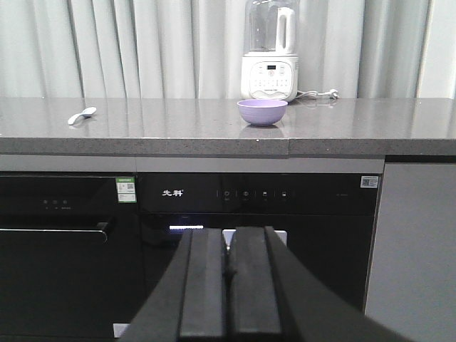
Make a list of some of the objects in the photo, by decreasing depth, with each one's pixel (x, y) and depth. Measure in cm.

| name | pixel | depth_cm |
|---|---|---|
| white curtain | [88, 48] | 140.7 |
| white blender | [270, 59] | 120.1 |
| white spoon | [87, 112] | 105.2 |
| black built-in oven | [71, 266] | 95.0 |
| black built-in oven | [328, 219] | 89.5 |
| purple bowl | [258, 112] | 89.1 |

